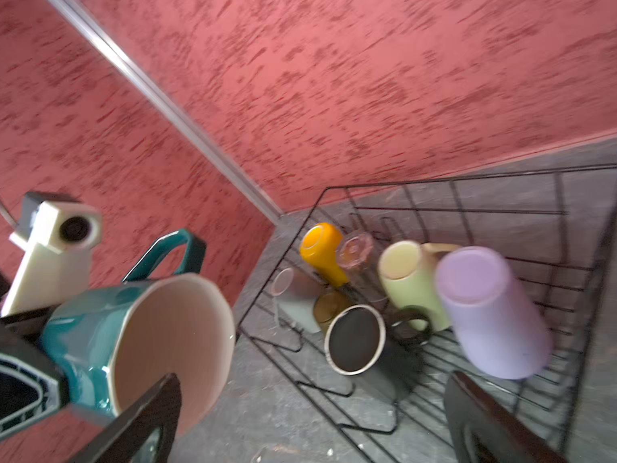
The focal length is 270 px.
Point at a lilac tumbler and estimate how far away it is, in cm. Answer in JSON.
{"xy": [491, 317], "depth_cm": 23.3}
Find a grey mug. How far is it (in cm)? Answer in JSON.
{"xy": [290, 300], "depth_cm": 44.9}
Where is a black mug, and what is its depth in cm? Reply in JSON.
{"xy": [356, 339], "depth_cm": 31.9}
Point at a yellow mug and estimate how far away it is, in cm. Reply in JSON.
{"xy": [321, 249], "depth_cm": 47.3}
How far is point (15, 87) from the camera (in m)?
0.566
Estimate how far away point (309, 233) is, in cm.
51.7
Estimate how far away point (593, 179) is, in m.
0.371
